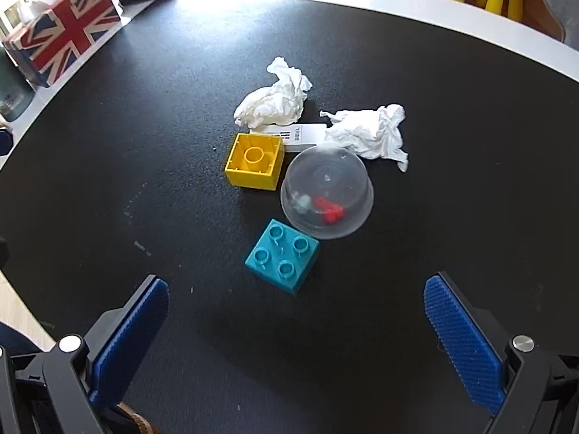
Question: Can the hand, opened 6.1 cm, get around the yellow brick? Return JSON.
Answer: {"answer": true}

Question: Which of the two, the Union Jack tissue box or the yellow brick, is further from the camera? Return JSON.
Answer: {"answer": "Union Jack tissue box"}

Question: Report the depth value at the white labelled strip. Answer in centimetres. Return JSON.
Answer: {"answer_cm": 22.5}

